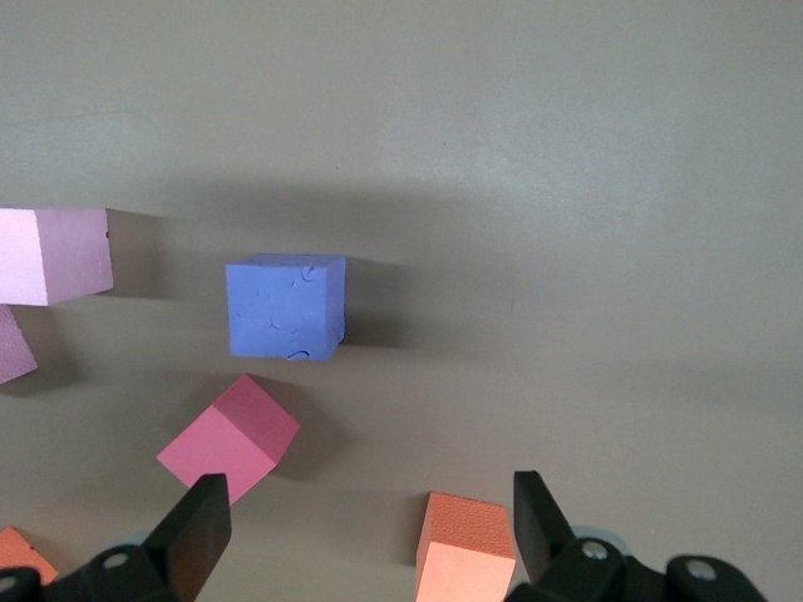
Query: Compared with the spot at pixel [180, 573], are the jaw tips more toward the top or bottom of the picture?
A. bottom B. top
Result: B. top
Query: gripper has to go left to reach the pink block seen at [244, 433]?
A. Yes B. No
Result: A. Yes
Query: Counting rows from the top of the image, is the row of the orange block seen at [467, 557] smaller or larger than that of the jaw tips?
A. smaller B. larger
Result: B. larger
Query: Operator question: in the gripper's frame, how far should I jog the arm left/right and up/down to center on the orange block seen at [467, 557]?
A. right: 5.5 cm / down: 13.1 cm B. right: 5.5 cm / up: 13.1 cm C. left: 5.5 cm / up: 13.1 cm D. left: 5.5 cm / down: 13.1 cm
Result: A. right: 5.5 cm / down: 13.1 cm
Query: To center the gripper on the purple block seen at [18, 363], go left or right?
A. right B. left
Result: B. left
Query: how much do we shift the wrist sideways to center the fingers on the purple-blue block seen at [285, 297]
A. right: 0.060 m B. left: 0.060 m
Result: B. left: 0.060 m
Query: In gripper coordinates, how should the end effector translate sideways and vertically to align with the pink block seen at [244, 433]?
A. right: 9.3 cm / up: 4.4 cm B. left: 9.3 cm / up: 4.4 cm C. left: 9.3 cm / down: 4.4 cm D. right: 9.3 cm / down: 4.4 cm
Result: C. left: 9.3 cm / down: 4.4 cm
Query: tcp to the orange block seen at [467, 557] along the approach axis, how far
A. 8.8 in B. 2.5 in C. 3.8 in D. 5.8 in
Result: D. 5.8 in
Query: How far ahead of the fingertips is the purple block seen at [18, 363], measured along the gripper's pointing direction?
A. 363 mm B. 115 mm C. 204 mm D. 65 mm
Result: C. 204 mm
